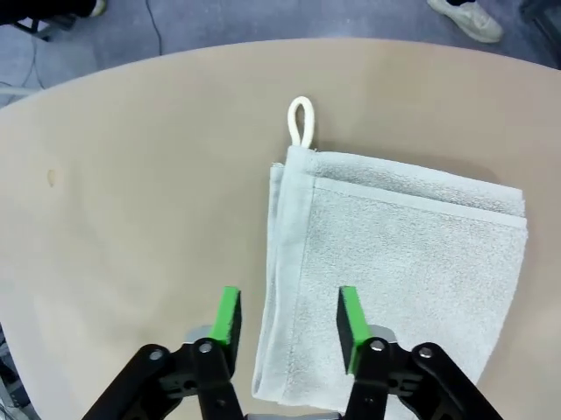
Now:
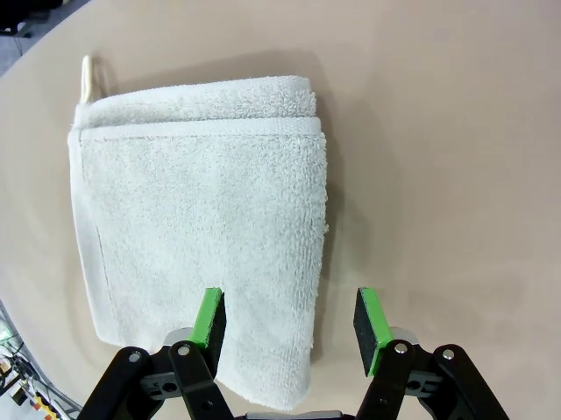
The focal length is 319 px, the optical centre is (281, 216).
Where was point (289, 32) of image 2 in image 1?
[505, 152]
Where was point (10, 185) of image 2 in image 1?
[89, 200]
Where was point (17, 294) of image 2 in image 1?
[34, 320]
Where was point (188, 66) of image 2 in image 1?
[427, 150]
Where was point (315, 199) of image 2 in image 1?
[513, 270]
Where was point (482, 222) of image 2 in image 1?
out of view
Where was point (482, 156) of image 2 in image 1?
out of view
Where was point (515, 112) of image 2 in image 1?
out of view
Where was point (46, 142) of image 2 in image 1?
[191, 167]
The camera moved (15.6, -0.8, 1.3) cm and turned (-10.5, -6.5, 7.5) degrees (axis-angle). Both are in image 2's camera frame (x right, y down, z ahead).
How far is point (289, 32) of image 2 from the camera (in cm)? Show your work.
In image 1: (505, 152)
Lens distortion: too large to triangulate
Depth ≈ 13.1 cm
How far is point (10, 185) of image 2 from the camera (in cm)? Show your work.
In image 1: (89, 200)
Lens distortion: too large to triangulate
Depth ≈ 27.2 cm
